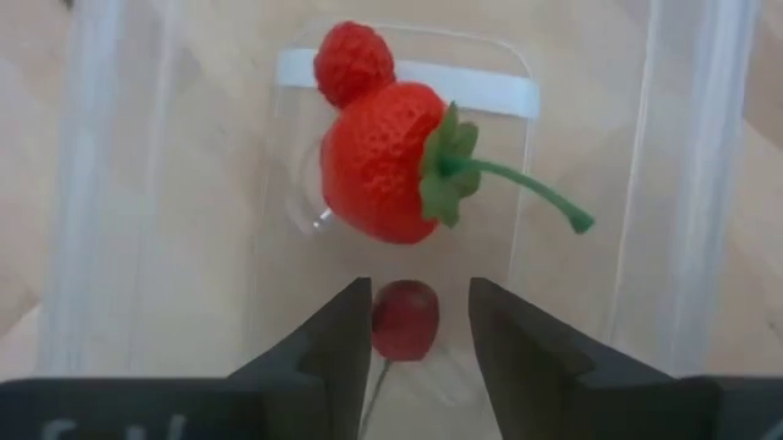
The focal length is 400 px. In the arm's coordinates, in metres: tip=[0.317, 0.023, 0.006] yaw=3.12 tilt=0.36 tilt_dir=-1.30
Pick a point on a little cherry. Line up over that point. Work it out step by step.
Little cherry: at (405, 320)
Spot straight below the gripper: (428, 281)
Error right in the picture ≈ -0.006 m
Error up in the picture ≈ -0.010 m
Picture right, in the arm's axes = (cos(yaw), sin(yaw)) = (cos(3.12), sin(3.12)) = (-1.000, 0.022)
Picture up, in the arm's axes = (-sin(yaw), cos(yaw)) = (-0.022, -1.000)
Move = error right · picture right + error up · picture up = -0.006 · (-1.000, 0.022) + (-0.010) · (-0.022, -1.000) = (0.006, 0.010) m
New position = tip + move = (0.317, 0.023) + (0.006, 0.010) = (0.323, 0.033) m
Distance to move = √(0.006² + 0.010²) = 0.012 m
Lined up to begin with (within 0.02 m)? 0.012 < 0.02, so yes
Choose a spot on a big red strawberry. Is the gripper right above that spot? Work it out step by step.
Big red strawberry: at (392, 160)
Spot straight below the gripper: (428, 281)
Error right in the picture ≈ -0.008 m
Error up in the picture ≈ 0.033 m
Picture right, in the arm's axes = (cos(yaw), sin(yaw)) = (cos(3.12), sin(3.12)) = (-1.000, 0.022)
Picture up, in the arm's axes = (-sin(yaw), cos(yaw)) = (-0.022, -1.000)
Move = error right · picture right + error up · picture up = -0.008 · (-1.000, 0.022) + 0.033 · (-0.022, -1.000) = (0.007, -0.033) m
New position = tip + move = (0.317, 0.023) + (0.007, -0.033) = (0.324, -0.010) m
Distance to move = √(0.007² + (-0.033)²) = 0.034 m
Lined up (within 0.02 m)? 0.034 ≥ 0.02, so no
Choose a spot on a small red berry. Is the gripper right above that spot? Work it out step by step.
Small red berry: at (355, 61)
Spot straight below the gripper: (428, 281)
Error right in the picture ≈ -0.019 m
Error up in the picture ≈ 0.061 m
Picture right, in the arm's axes = (cos(yaw), sin(yaw)) = (cos(3.12), sin(3.12)) = (-1.000, 0.022)
Picture up, in the arm's axes = (-sin(yaw), cos(yaw)) = (-0.022, -1.000)
Move = error right · picture right + error up · picture up = -0.019 · (-1.000, 0.022) + 0.061 · (-0.022, -1.000) = (0.018, -0.061) m
New position = tip + move = (0.317, 0.023) + (0.018, -0.061) = (0.335, -0.038) m
Distance to move = √(0.018² + (-0.061)²) = 0.064 m
Lined up (within 0.02 m)? 0.064 ≥ 0.02, so no
